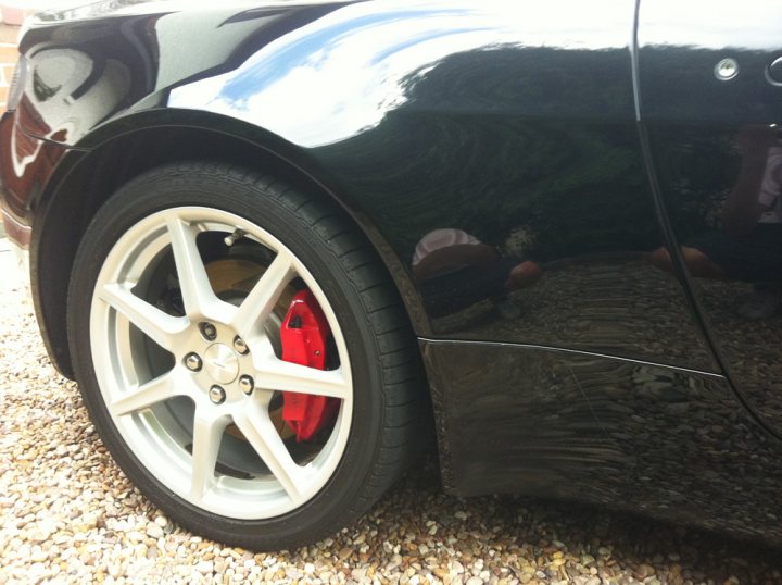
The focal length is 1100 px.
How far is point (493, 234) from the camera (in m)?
1.653
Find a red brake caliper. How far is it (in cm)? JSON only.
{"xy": [311, 355], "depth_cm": 192.6}
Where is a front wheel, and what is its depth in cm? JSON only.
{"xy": [241, 356], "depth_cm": 194.3}
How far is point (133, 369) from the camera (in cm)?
212.4
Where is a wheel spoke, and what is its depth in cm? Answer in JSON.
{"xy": [190, 270], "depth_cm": 194.0}
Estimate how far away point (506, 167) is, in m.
1.628
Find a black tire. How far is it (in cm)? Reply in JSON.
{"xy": [348, 302], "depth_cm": 178.4}
